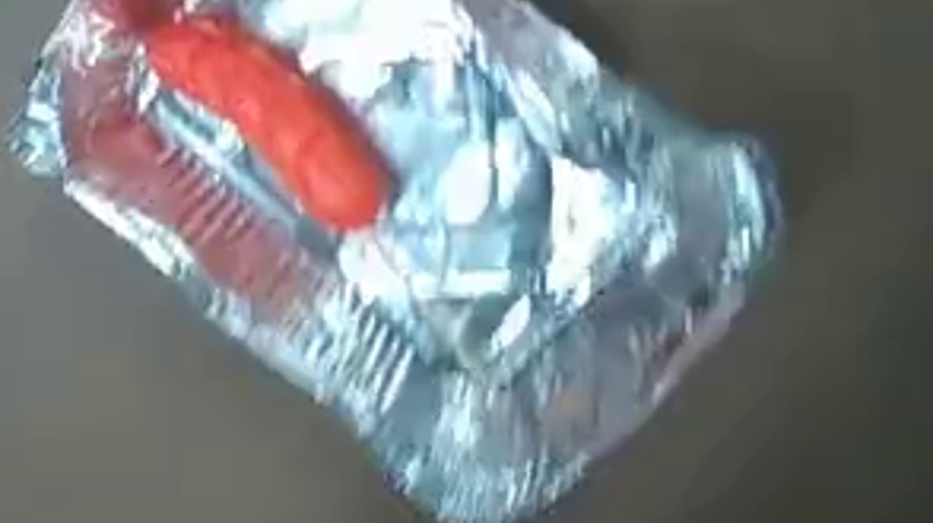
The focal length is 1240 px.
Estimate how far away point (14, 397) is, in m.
0.480
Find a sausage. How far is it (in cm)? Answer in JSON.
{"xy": [258, 112], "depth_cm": 42.6}
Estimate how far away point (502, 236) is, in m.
0.425
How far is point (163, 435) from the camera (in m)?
0.476
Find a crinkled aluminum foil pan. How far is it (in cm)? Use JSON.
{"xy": [560, 271], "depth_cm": 42.2}
